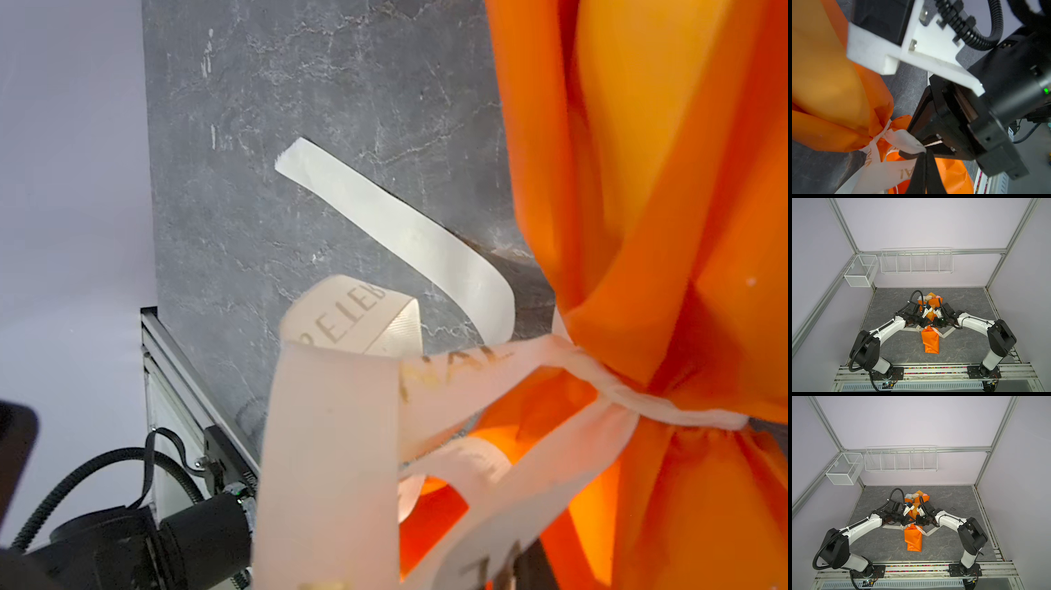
**Question:** Kindly provide the distance between the spot at pixel x=108, y=226 and the spot at pixel x=273, y=246. Answer in mm.
**Answer:** approx. 333 mm

**Question:** Farther one, the spot at pixel x=234, y=92 or the spot at pixel x=652, y=432?
**Answer:** the spot at pixel x=234, y=92

**Question:** What's the length of the vector from the spot at pixel x=652, y=432 to the spot at pixel x=138, y=237? Answer in mm.
**Answer:** approx. 631 mm

**Question:** how far is the spot at pixel x=97, y=452 from the spot at pixel x=459, y=589 in real life
Answer in mm.
**Answer:** approx. 746 mm

**Question:** Tell me which of the spot at pixel x=459, y=589 and the spot at pixel x=108, y=226 sits nearer to the lens.
**Answer:** the spot at pixel x=459, y=589

**Question:** What's the camera depth reading for the spot at pixel x=138, y=237? Answer in mm.
**Answer:** approx. 617 mm

**Question:** How far away does the spot at pixel x=97, y=452 sit from the point where this was shot? Answer in mm.
**Answer:** approx. 701 mm

**Question:** What's the distance to the spot at pixel x=273, y=246 from the camera position? Answer in mm.
**Answer:** approx. 353 mm

